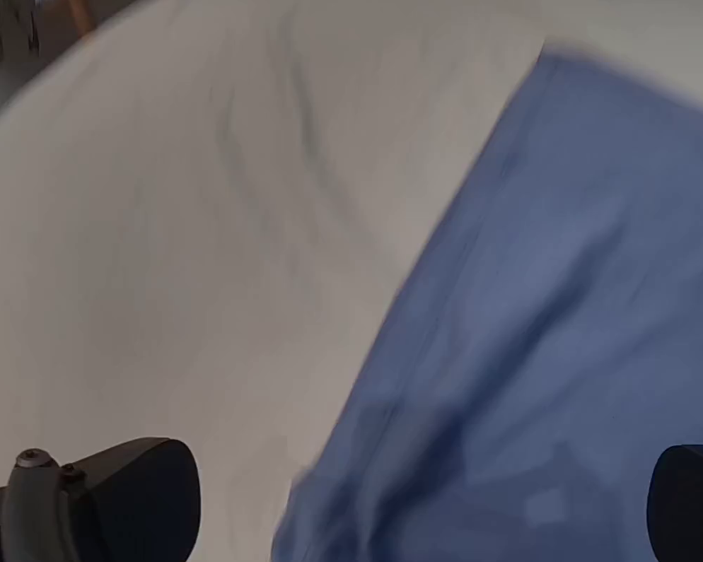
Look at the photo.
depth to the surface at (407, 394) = 0.187 metres
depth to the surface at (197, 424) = 0.201 metres
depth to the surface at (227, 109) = 0.358 metres
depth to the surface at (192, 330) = 0.232 metres
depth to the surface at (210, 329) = 0.231 metres
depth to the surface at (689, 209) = 0.208 metres
